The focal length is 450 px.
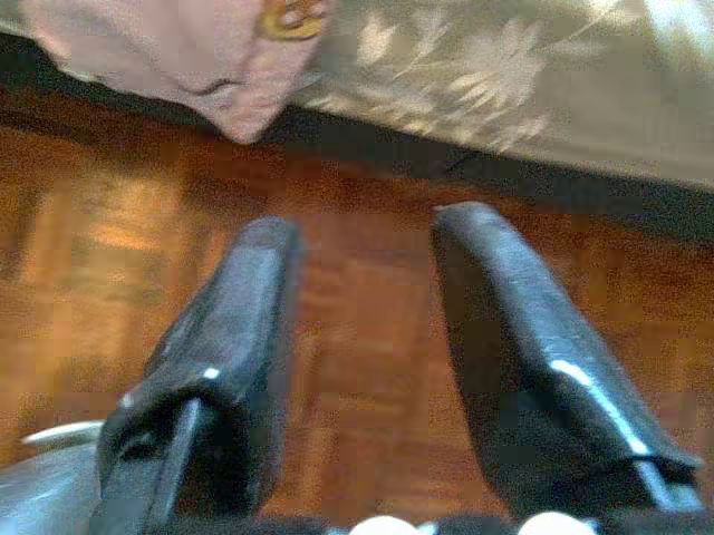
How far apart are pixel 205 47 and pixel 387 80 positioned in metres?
0.178

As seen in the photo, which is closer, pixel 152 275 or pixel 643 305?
pixel 152 275

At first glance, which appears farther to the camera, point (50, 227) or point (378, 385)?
point (378, 385)

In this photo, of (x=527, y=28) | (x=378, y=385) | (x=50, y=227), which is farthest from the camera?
(x=378, y=385)

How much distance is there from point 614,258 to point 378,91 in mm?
616

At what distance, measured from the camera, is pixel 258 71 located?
0.435 metres

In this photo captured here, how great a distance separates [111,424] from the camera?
6.4 centimetres

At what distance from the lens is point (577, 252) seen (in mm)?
816

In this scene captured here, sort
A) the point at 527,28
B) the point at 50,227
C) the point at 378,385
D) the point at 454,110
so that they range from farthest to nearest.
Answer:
the point at 378,385 → the point at 50,227 → the point at 454,110 → the point at 527,28

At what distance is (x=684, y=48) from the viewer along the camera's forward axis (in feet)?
1.311

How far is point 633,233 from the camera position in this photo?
84.7 cm

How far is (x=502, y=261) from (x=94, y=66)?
20.91 inches

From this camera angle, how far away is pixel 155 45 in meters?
0.422

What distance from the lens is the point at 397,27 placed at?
0.394m

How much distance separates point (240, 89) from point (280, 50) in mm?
67

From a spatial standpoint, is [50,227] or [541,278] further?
[50,227]

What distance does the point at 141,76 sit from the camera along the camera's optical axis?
1.535 ft

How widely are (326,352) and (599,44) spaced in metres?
0.583

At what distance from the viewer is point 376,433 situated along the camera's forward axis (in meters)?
0.787

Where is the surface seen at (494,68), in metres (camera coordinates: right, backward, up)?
(0.140, -0.431, 0.191)

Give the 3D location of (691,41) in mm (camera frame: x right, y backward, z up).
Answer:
(307, -398, 201)

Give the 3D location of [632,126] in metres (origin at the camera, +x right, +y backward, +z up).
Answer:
(0.308, -0.482, 0.151)

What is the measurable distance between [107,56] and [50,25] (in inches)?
1.91
